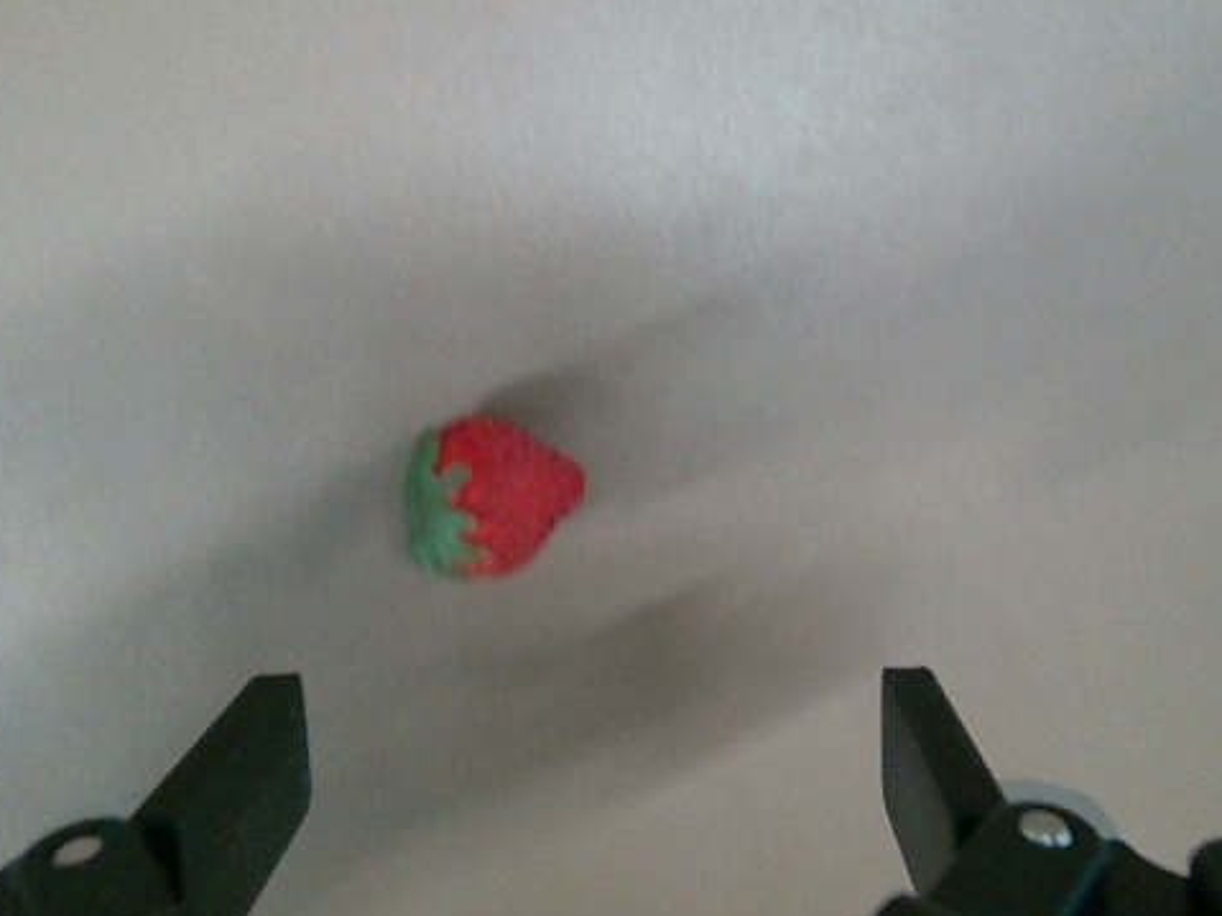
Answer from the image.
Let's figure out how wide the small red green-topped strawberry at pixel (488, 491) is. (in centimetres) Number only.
3.1
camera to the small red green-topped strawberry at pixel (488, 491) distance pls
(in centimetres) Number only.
18.9
